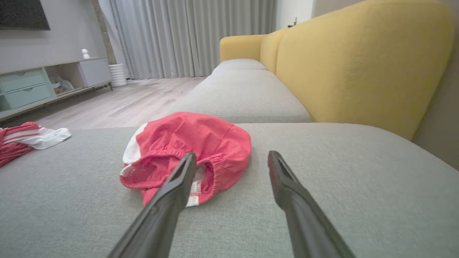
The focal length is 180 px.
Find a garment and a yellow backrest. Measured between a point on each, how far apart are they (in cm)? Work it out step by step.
Garment: pixel (185, 133), depth ~ 25.5 cm
Yellow backrest: pixel (362, 58), depth ~ 48.0 cm
Difference across the image ~ 48.9 cm
Depth difference = 48.0 - 25.5 = 22.5 cm
Distance = sqrt(difference across the image**2 + depth difference**2) = sqrt(48.9**2 + 22.5**2) = 53.8 cm
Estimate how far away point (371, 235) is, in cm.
17.9
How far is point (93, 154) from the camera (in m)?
0.33
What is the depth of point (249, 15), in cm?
308.3
